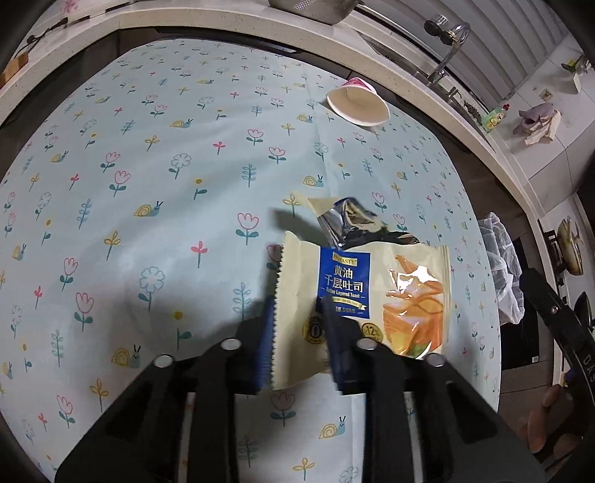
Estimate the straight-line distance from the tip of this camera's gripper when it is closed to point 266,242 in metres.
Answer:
0.047

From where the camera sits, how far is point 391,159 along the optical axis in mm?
265

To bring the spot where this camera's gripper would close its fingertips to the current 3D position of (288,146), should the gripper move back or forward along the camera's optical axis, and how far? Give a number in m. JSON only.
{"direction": "forward", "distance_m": 0.074}

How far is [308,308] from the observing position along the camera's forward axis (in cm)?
11.6

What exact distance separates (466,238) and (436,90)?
0.830 m

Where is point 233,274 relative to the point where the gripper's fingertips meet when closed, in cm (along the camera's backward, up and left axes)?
(-0.7, 1.4, 4.0)

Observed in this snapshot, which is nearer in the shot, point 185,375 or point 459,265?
point 185,375

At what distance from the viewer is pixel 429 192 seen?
271 millimetres

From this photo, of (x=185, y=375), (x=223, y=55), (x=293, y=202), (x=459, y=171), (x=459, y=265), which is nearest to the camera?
(x=185, y=375)

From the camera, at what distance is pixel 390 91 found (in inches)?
14.47

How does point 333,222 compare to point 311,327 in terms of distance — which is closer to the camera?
point 311,327

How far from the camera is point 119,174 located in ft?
0.437

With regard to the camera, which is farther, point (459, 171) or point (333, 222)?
point (459, 171)

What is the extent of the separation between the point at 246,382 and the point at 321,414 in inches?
3.56

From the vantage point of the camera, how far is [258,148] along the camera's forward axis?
0.190 m

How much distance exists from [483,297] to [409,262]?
21.7cm

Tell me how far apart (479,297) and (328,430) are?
0.831ft

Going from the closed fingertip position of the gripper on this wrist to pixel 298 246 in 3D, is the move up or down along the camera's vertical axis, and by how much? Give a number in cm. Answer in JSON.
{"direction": "up", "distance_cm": 3.2}

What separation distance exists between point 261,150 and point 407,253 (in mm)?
146

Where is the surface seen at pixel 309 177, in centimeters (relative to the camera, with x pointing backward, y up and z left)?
(-19.5, 5.6, -1.0)

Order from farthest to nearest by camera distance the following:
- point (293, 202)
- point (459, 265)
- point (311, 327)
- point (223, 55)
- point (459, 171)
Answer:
point (459, 171) > point (223, 55) > point (459, 265) > point (293, 202) > point (311, 327)

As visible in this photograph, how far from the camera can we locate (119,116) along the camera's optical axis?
6.06 inches

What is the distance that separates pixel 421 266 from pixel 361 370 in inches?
3.76

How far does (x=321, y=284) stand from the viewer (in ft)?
0.406

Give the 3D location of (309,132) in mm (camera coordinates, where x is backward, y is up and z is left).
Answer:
(-226, 116, -12)

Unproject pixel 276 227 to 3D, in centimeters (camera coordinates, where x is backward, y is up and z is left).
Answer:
(-16.2, 1.0, 1.6)

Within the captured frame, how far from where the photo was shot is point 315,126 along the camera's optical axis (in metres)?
0.236
